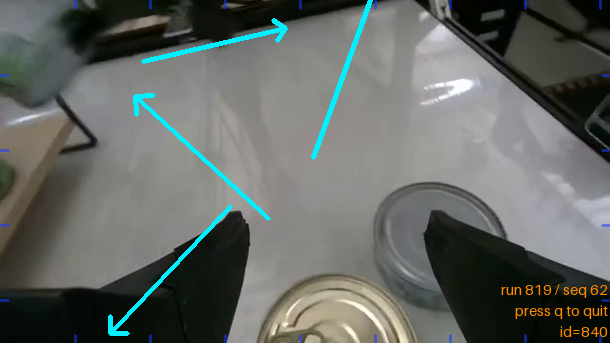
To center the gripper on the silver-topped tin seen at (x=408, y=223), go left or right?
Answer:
Right.
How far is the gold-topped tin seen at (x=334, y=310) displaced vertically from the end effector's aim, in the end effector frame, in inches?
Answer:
Down 3.0 inches.
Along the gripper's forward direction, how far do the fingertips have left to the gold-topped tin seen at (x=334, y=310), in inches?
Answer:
Roughly 1.6 inches.
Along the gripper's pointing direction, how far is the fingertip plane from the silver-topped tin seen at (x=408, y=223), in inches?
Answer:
Roughly 3.8 inches.
